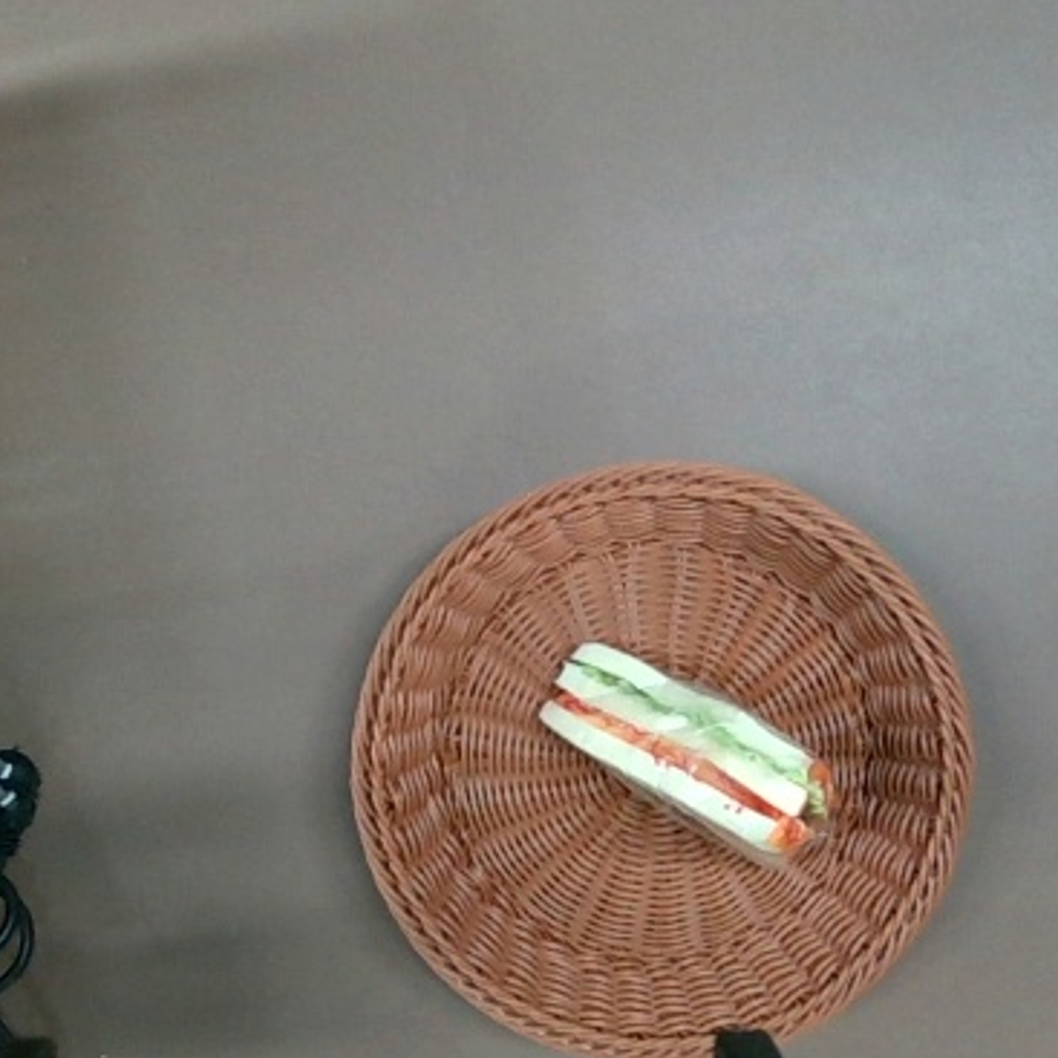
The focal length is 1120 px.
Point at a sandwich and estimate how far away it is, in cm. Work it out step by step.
Location: (684, 745)
Edges: (560, 675), (824, 824)
Apparent size = sqrt((824 - 560)^2 + (824 - 675)^2) = 303 px
Real size: about 14.5 cm
Distance from the camera = focal length * real size / apparent size = 1120 * 14.5 / 303 = 53.6 cm
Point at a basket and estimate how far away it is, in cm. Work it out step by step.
Location: (583, 918)
Edges: (365, 840), (958, 682)
Apparent size = sqrt((958 - 365)^2 + (840 - 682)^2) = 614 px
Real size: about 29.1 cm
Distance from the camera = focal length * real size / apparent size = 1120 * 29.1 / 614 = 53.1 cm
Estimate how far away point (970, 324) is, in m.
0.55
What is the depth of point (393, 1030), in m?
0.62
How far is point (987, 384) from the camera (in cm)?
55.2
